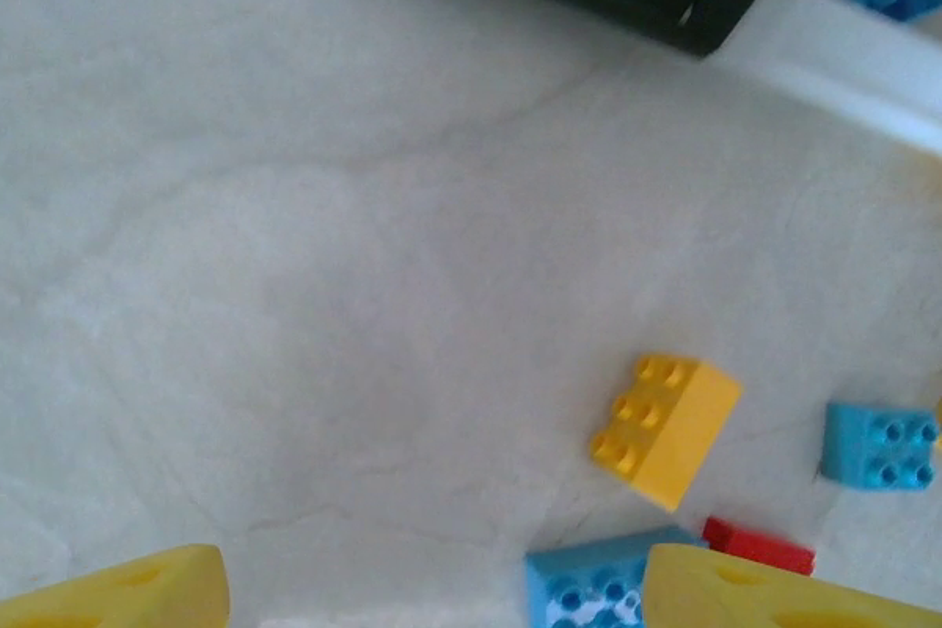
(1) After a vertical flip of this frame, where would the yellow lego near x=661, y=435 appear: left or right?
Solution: right
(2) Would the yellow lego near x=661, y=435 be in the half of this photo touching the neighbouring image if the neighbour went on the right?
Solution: yes
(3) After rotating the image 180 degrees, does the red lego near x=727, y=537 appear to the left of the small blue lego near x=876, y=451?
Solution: no
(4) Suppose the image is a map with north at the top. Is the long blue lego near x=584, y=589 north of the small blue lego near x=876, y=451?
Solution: no
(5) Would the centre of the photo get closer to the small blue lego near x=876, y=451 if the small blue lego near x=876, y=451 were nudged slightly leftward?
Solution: yes
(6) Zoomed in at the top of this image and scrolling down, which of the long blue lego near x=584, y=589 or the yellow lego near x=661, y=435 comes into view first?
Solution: the yellow lego
